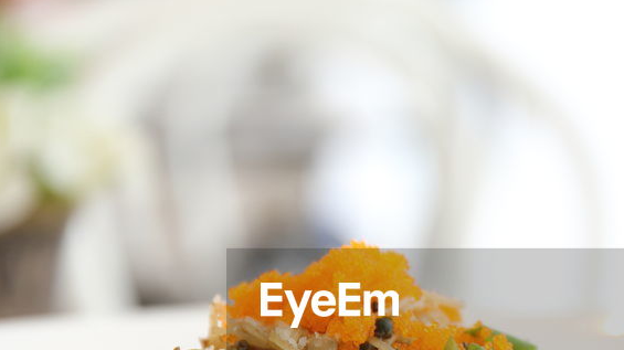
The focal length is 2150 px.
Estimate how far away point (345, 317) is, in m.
0.43
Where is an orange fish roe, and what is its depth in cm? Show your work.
Location: (381, 276)
Opposite edges: (234, 287), (510, 343)
Apparent size = √((510 − 234)² + (343 − 287)²) = 282 px
Physical size ≈ 5.7 cm
Depth = focal length × physical size ÷ apparent size = 2150 × 5.7 ÷ 282 = 43.5 cm
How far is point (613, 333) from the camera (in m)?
0.53
